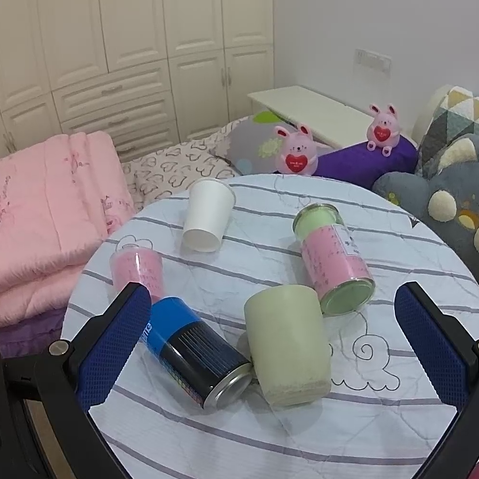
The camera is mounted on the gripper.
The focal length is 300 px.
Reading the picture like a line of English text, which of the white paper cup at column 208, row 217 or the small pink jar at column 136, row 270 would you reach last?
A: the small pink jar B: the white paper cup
B
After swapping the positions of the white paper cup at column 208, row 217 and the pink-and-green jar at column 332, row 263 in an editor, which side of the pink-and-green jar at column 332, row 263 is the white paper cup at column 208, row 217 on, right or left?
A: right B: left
A
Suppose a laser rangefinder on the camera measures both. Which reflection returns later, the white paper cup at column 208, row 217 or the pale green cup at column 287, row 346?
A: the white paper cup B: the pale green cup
A
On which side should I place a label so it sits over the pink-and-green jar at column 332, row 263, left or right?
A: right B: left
A
